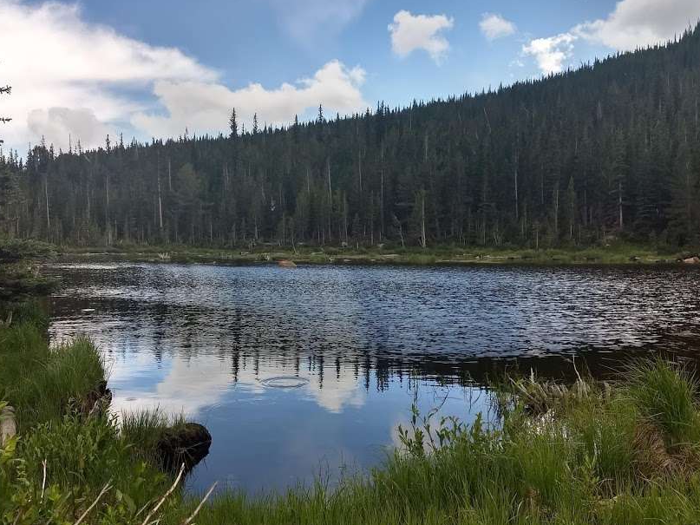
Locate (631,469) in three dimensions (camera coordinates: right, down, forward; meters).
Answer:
(3.60, 2.64, 6.88)

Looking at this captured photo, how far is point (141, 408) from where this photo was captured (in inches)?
525

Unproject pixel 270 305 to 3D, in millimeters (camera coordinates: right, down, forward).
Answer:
(-5234, 2790, 34530)

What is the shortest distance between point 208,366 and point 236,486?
943cm

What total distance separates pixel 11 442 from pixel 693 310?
33.0m

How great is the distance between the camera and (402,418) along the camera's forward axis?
12880 mm

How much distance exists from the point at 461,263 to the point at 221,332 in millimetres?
58808

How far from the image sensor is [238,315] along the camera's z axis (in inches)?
1181

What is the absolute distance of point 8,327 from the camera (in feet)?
58.1

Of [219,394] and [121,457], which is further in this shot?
[219,394]

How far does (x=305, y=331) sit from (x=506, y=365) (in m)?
10.2

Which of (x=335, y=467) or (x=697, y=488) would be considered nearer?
(x=697, y=488)

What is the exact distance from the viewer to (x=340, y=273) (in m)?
61.2

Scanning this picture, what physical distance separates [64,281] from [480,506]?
165ft

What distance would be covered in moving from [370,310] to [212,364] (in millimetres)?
14943

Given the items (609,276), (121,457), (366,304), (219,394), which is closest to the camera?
(121,457)

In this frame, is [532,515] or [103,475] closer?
[532,515]

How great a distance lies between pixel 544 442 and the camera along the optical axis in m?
6.41

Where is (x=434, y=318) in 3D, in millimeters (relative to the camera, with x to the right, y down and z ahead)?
(4490, 3032, 28532)

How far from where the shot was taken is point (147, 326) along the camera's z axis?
26.0 meters

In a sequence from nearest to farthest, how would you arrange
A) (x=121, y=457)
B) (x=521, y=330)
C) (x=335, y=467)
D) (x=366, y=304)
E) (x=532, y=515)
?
(x=532, y=515) < (x=121, y=457) < (x=335, y=467) < (x=521, y=330) < (x=366, y=304)

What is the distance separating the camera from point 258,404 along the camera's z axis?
1394 cm

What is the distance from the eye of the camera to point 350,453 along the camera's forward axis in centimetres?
1071
